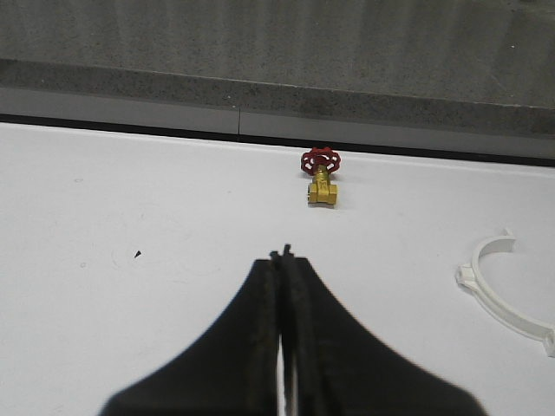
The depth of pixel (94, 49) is 59.5 centimetres.
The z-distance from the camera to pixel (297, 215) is 50.7 centimetres.
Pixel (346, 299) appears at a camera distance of 41.5 centimetres.
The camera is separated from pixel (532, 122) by 58.8 centimetres.
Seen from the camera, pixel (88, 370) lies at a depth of 33.7 centimetres.
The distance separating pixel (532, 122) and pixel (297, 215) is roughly 35.8 centimetres.
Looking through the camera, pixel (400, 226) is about 50.6 centimetres away.
